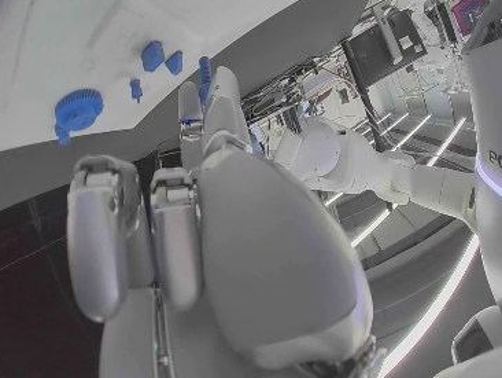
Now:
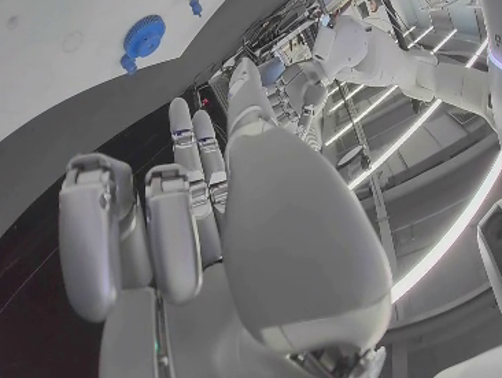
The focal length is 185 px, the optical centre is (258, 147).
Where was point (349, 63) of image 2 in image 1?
[316, 173]
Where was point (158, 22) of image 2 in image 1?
[95, 98]
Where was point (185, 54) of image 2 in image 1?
[143, 126]
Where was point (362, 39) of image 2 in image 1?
[333, 147]
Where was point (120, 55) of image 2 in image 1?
[52, 122]
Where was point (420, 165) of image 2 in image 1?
[394, 247]
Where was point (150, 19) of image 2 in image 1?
[85, 93]
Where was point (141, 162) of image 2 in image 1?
hidden
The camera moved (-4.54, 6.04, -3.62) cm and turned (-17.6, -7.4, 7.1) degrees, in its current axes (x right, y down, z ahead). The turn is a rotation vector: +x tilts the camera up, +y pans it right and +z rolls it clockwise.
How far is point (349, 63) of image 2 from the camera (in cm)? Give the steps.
In image 1: (316, 173)
Lens distortion: too large to triangulate
Depth by eye ~ 31.7 cm
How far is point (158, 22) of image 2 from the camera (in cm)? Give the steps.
In image 1: (95, 98)
Lens distortion: too large to triangulate
Depth by eye ~ 20.4 cm
